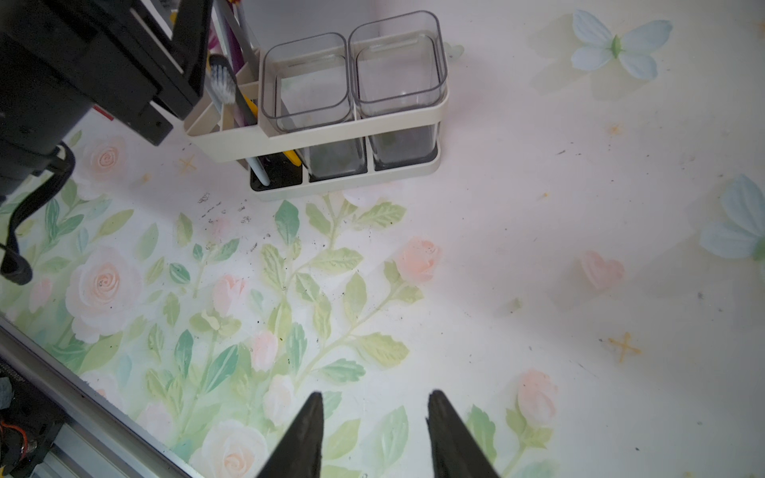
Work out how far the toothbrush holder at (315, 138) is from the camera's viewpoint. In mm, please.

approx. 238 mm

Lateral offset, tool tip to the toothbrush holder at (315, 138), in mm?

left by 56 mm

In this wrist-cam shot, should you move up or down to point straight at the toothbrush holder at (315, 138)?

up

